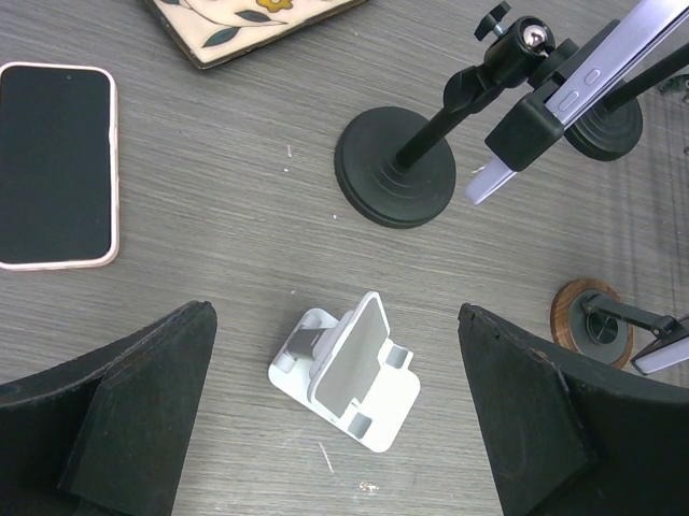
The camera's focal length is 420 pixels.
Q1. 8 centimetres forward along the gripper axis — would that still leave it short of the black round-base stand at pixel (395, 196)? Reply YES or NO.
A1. YES

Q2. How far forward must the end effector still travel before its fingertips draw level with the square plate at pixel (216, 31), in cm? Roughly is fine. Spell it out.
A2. Twenty-eight centimetres

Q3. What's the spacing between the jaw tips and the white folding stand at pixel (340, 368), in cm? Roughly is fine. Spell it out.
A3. Eight centimetres

